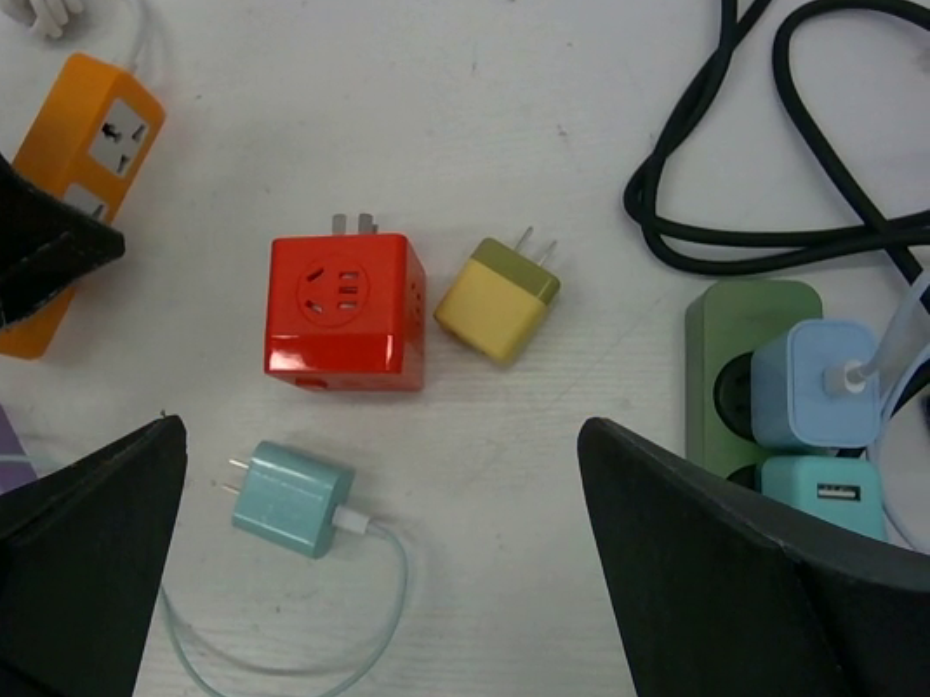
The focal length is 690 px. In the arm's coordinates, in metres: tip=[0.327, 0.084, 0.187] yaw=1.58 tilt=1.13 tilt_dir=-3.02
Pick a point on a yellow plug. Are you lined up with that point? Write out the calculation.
Yellow plug: pixel (496, 306)
Where the gripper would land if lowered straight down: (470, 481)
Offset right in the image ≈ 0.017 m
Offset up in the image ≈ 0.073 m
Image right, in the arm's axes = (cos(yaw), sin(yaw)) = (cos(1.58), sin(1.58)) = (-0.009, 1.000)
Image up, in the arm's axes = (-sin(yaw), cos(yaw)) = (-1.000, -0.009)
Move = offset right × image right + offset up × image up = 0.017 × (-0.009, 1.000) + 0.073 × (-1.000, -0.009) = (-0.073, 0.016) m
Goal = tip + move = (0.327, 0.084) + (-0.073, 0.016) = (0.254, 0.100) m
Distance to move = √((-0.073)² + 0.016²) = 0.075 m
Lined up (within 0.02 m)? 0.075 ≥ 0.02, so no
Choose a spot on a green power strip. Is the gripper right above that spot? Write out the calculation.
Green power strip: pixel (739, 315)
Where the gripper would land if lowered straight down: (470, 481)
Offset right in the image ≈ 0.114 m
Offset up in the image ≈ 0.063 m
Image right, in the arm's axes = (cos(yaw), sin(yaw)) = (cos(1.58), sin(1.58)) = (-0.009, 1.000)
Image up, in the arm's axes = (-sin(yaw), cos(yaw)) = (-1.000, -0.009)
Move = offset right × image right + offset up × image up = 0.114 × (-0.009, 1.000) + 0.063 × (-1.000, -0.009) = (-0.064, 0.113) m
Goal = tip + move = (0.327, 0.084) + (-0.064, 0.113) = (0.263, 0.197) m
Distance to move = √((-0.064)² + 0.113²) = 0.130 m
Lined up (within 0.02 m)? 0.130 ≥ 0.02, so no
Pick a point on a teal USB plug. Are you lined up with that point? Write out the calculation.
Teal USB plug: pixel (831, 489)
Where the gripper would land if lowered straight down: (470, 481)
Offset right in the image ≈ 0.123 m
Offset up in the image ≈ -0.008 m
Image right, in the arm's axes = (cos(yaw), sin(yaw)) = (cos(1.58), sin(1.58)) = (-0.009, 1.000)
Image up, in the arm's axes = (-sin(yaw), cos(yaw)) = (-1.000, -0.009)
Move = offset right × image right + offset up × image up = 0.123 × (-0.009, 1.000) + (-0.008) × (-1.000, -0.009) = (0.007, 0.123) m
Goal = tip + move = (0.327, 0.084) + (0.007, 0.123) = (0.334, 0.207) m
Distance to move = √(0.007² + 0.123²) = 0.123 m
Lined up (within 0.02 m)? 0.123 ≥ 0.02, so no
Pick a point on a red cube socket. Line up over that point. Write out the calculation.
Red cube socket: pixel (345, 315)
Where the gripper would land if lowered straight down: (470, 481)
Offset right in the image ≈ -0.042 m
Offset up in the image ≈ 0.063 m
Image right, in the arm's axes = (cos(yaw), sin(yaw)) = (cos(1.58), sin(1.58)) = (-0.009, 1.000)
Image up, in the arm's axes = (-sin(yaw), cos(yaw)) = (-1.000, -0.009)
Move = offset right × image right + offset up × image up = -0.042 × (-0.009, 1.000) + 0.063 × (-1.000, -0.009) = (-0.063, -0.043) m
Goal = tip + move = (0.327, 0.084) + (-0.063, -0.043) = (0.264, 0.041) m
Distance to move = √((-0.063)² + (-0.043)²) = 0.076 m
Lined up to begin with (within 0.02 m)? 0.076 ≥ 0.02, so no
